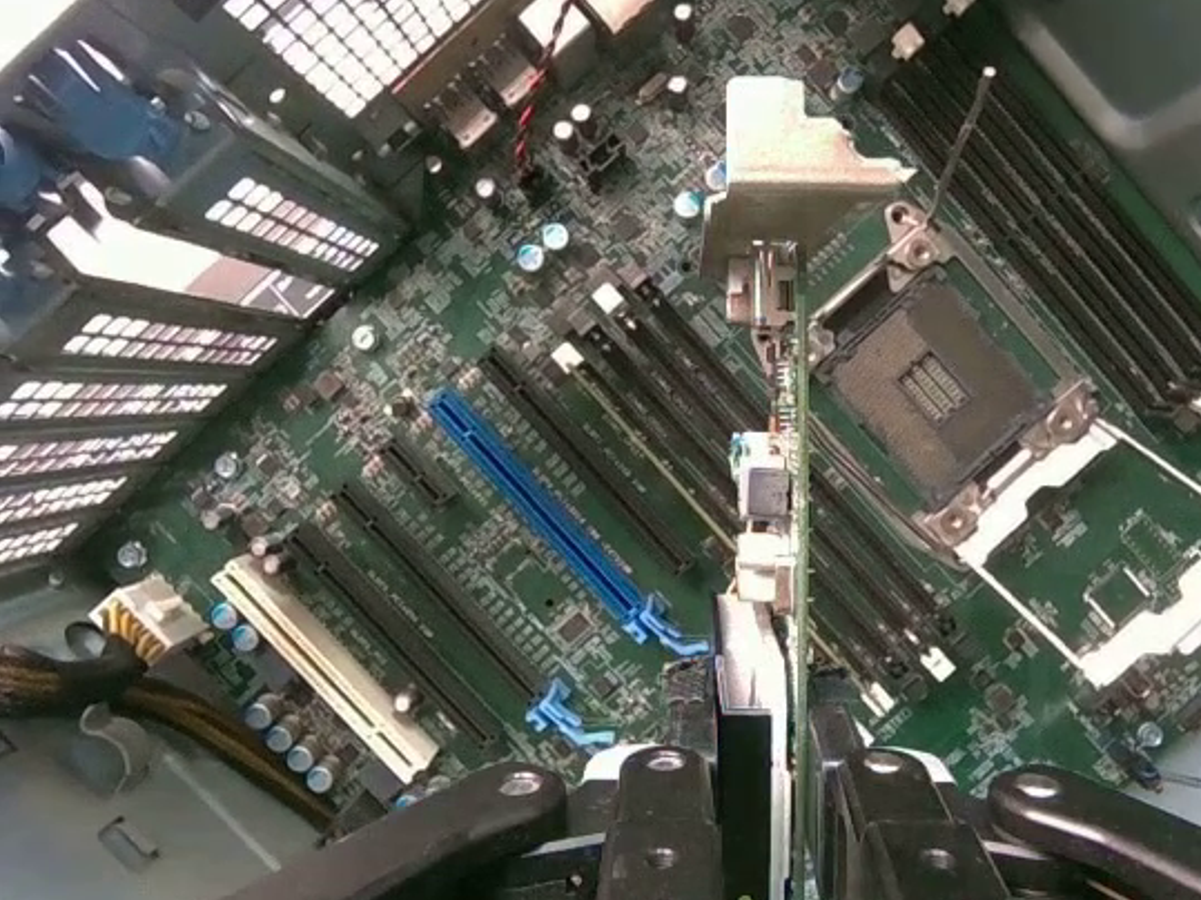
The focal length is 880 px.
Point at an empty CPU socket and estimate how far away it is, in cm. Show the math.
Location: (943, 375)
Endpoints: (867, 311), (994, 457)
Size in pixels = √((994 - 867)² + (457 - 311)²) = 194 px
Physical size ≈ 6.1 cm
Depth = focal length × physical size / size in pixels = 880 × 6.1 / 194 = 27.7 cm
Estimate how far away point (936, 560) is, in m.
0.280
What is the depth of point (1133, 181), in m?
0.276
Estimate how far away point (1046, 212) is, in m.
0.275
